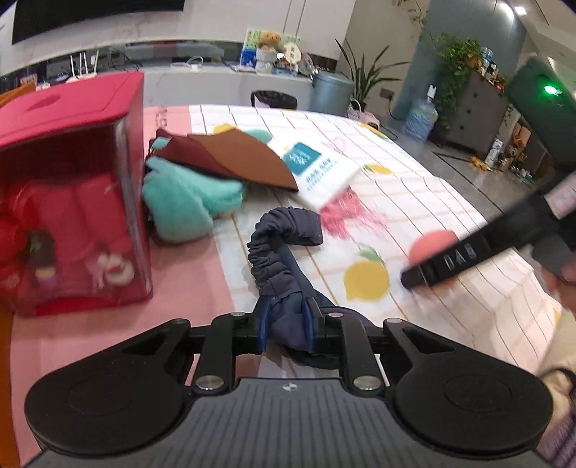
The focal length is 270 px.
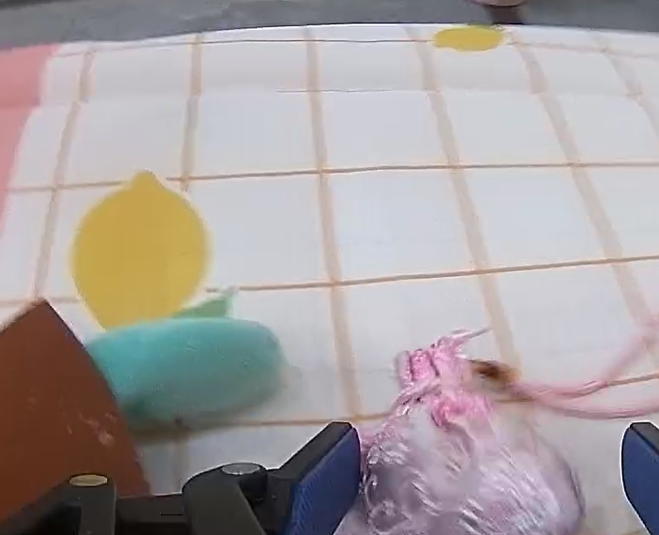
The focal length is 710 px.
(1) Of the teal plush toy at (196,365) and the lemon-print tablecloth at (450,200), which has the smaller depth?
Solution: teal plush toy
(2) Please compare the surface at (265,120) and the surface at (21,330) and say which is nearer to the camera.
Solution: surface at (21,330)
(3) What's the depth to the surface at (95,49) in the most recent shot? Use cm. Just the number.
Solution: 28.6
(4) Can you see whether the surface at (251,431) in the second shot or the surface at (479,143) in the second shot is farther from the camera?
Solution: surface at (479,143) in the second shot
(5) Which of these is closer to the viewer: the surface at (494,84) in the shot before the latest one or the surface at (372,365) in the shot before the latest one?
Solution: surface at (372,365) in the shot before the latest one
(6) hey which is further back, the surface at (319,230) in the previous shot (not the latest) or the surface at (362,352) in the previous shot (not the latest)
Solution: surface at (319,230) in the previous shot (not the latest)
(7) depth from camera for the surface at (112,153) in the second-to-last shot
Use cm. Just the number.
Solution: 8.8
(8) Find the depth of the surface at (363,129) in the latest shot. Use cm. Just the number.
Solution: 26.0
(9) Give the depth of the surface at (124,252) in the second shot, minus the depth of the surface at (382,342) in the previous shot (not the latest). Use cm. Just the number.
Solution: 13.6
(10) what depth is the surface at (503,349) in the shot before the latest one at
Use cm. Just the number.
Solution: 17.1
